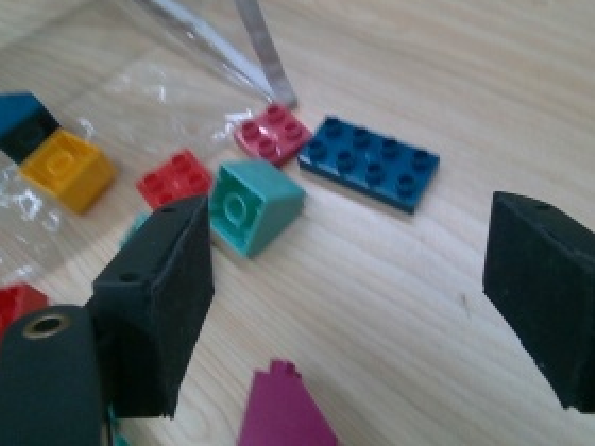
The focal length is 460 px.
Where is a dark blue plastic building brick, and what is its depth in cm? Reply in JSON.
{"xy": [387, 168], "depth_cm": 22.1}
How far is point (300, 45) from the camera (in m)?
0.291
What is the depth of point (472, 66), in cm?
26.3
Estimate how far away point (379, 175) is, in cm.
21.5
